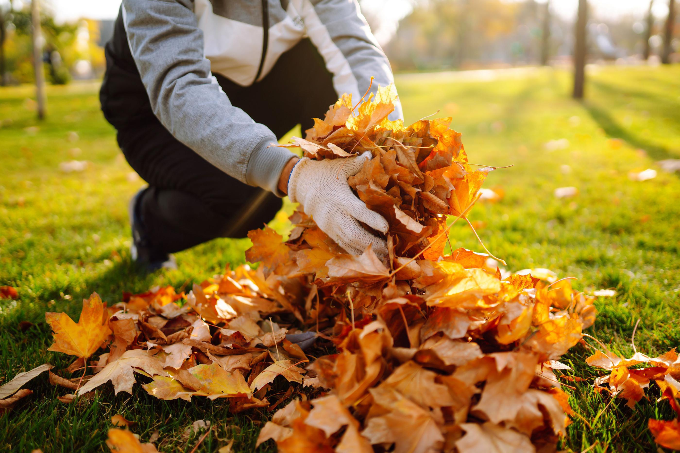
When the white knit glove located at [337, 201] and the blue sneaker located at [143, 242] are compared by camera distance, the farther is the blue sneaker.
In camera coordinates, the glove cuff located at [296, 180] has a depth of 73.4 cm.
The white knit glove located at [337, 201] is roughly 11.1 cm across.
